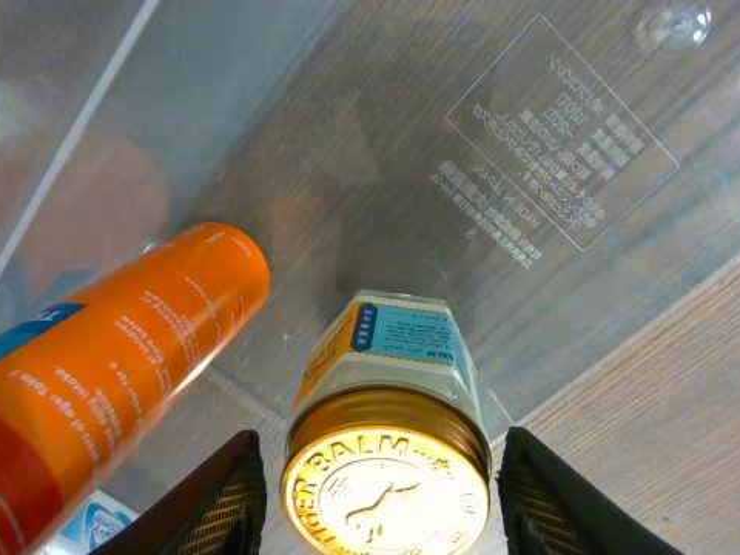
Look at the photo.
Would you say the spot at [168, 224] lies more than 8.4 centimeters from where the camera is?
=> Yes
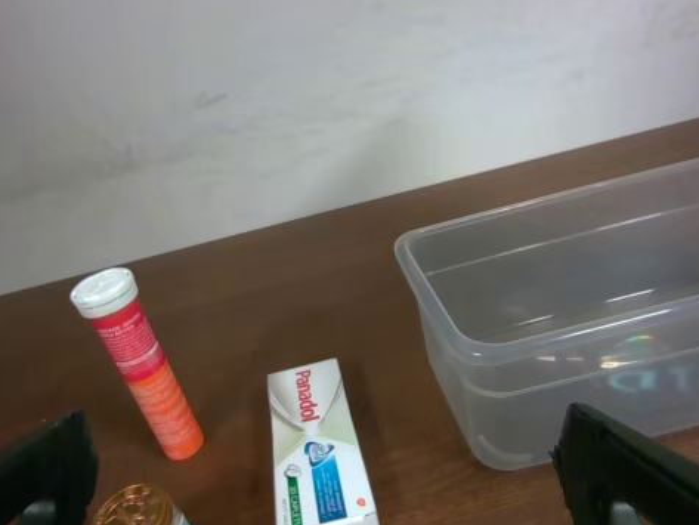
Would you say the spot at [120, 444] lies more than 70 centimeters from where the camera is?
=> No
